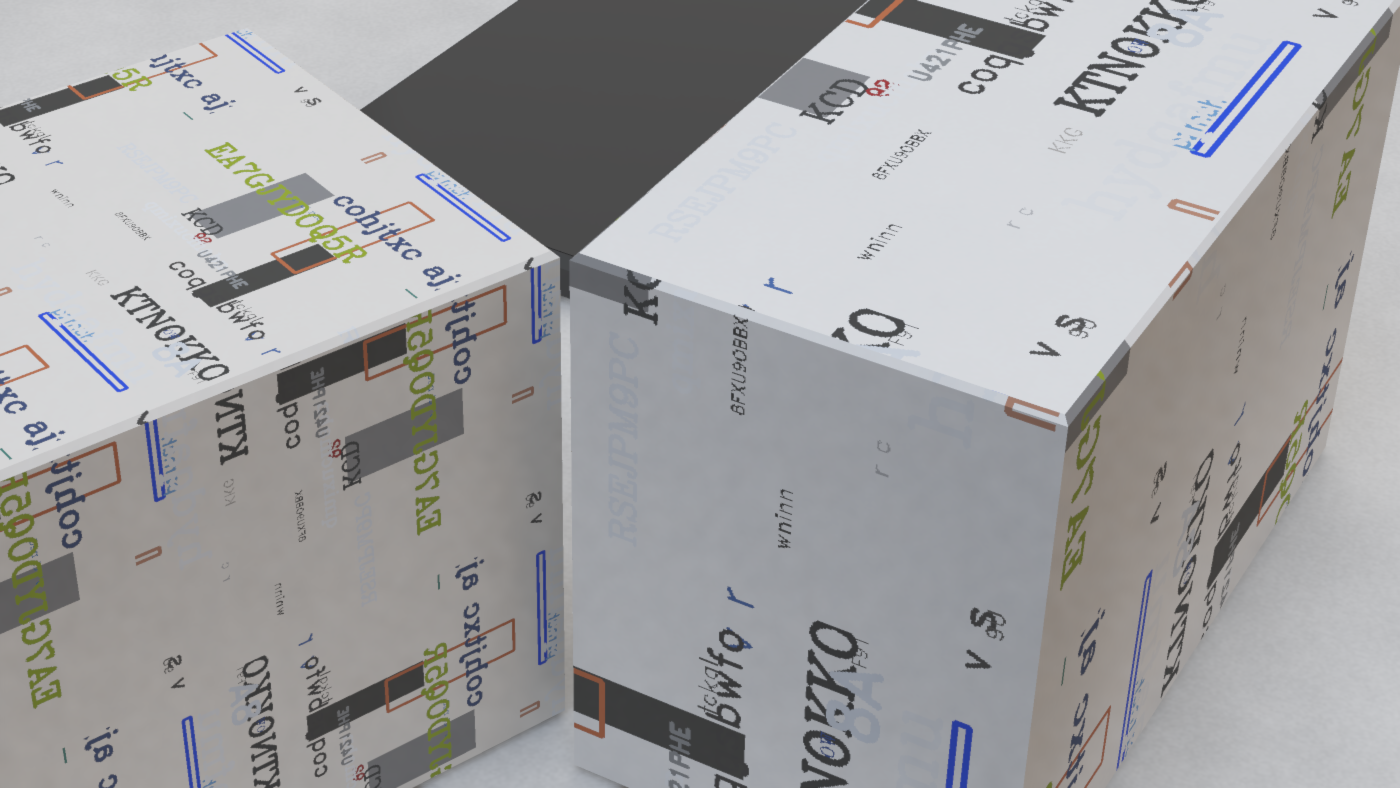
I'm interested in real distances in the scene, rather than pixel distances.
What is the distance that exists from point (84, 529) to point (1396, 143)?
280mm

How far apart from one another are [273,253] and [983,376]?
0.085m

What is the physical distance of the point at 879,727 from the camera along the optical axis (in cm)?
31.5

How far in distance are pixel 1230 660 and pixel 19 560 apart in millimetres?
168

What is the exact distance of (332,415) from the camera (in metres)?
0.303

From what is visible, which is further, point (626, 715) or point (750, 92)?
point (750, 92)

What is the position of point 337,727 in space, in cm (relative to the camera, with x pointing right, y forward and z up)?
(-4.4, 32.8, -4.1)

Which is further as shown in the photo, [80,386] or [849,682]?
[849,682]

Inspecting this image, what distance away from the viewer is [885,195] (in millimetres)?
313

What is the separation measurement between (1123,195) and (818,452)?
0.163 feet

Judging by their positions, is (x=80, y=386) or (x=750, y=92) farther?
(x=750, y=92)

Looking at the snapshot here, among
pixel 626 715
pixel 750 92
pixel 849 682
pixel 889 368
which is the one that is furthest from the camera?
pixel 750 92

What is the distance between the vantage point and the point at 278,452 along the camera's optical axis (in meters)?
0.300

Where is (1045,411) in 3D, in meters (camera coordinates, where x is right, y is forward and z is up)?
(0.036, 0.279, -0.002)

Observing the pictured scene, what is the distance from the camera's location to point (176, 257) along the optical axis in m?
0.311

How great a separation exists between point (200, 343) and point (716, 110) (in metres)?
0.189

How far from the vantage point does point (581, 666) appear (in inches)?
13.24

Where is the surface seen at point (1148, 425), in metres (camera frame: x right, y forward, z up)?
(0.051, 0.308, -0.004)

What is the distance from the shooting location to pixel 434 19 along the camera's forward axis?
514mm

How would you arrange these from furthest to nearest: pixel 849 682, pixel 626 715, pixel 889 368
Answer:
pixel 626 715, pixel 849 682, pixel 889 368

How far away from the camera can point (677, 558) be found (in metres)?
0.318

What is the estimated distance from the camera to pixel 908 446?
0.953ft

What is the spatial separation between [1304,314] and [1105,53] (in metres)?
0.049
